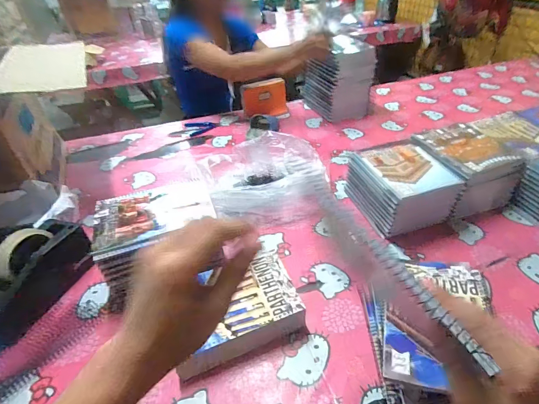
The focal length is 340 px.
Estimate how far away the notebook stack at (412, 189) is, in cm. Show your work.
Edges: (344, 187), (464, 187)
Real span ≈ 26.3 cm
Span in pixels = 464 − 344 = 120 px
Distance = focal length × real span / span in pixels = 340 × 26.3 / 120 = 74.5 cm
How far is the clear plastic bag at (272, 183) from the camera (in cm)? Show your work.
Edges: (213, 206), (320, 160)
Real span ≈ 27.3 cm
Span in pixels = √((320 − 213)² + (206 − 160)²) = 116 px
Distance = focal length × real span / span in pixels = 340 × 27.3 / 116 = 80.0 cm
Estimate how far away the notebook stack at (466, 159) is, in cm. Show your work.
Edges: (455, 123), (497, 208)
Real span ≈ 21.9 cm
Span in pixels = √((497 − 455)² + (208 − 123)²) = 95 px
Distance = focal length × real span / span in pixels = 340 × 21.9 / 95 = 78.4 cm
